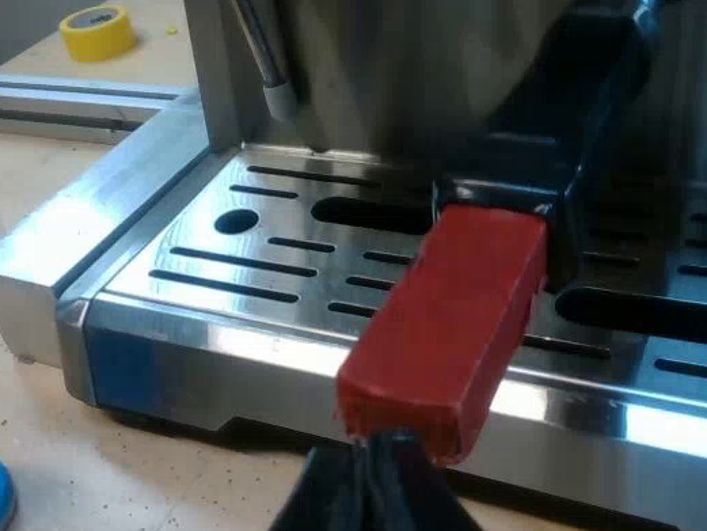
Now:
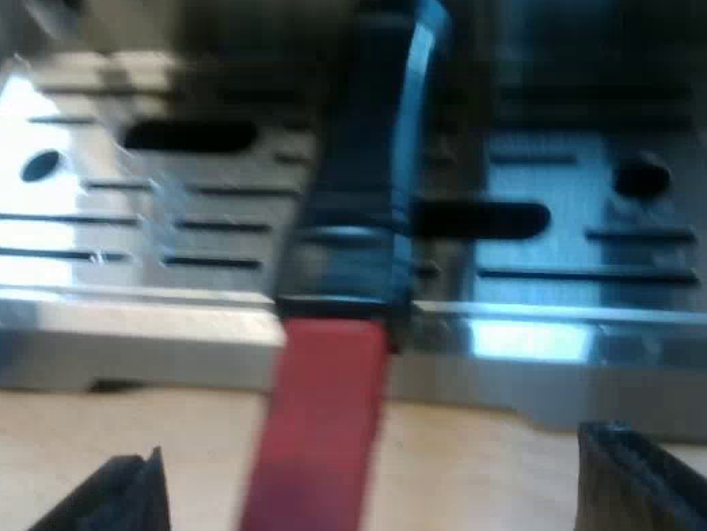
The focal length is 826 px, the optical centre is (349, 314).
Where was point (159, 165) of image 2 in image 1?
[343, 233]
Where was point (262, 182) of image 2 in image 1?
hidden
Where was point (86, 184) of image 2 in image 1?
[274, 240]
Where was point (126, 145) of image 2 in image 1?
[317, 216]
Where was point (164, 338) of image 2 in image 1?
[312, 375]
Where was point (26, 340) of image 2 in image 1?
[181, 359]
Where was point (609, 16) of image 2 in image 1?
out of view
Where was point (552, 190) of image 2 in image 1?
out of view
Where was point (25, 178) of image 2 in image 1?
[220, 229]
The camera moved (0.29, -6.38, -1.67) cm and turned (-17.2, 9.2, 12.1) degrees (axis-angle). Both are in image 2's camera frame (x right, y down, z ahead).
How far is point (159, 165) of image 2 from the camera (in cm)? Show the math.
Match in image 1: (343, 233)
Lens distortion: small
Corrected for the turn = (343, 233) rotated by (17.2, -9.2, -12.1) degrees = (157, -17)
Shift in y = -17 − 165 = -182 px
Pixels from centre = -17 − 314 = -331 px
Depth = (focal length × move down − pixels from centre × move ahead) / shift = (826 × (-6.38) − (-331) × (-1.67)) / (-182) = (-5269.88 − 552.77) / (-182) = -5822.65 / (-182) = 32.0 cm
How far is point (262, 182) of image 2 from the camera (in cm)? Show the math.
Match in image 1: hidden, so can't triangulate
Estimated depth ≈ 30.7 cm
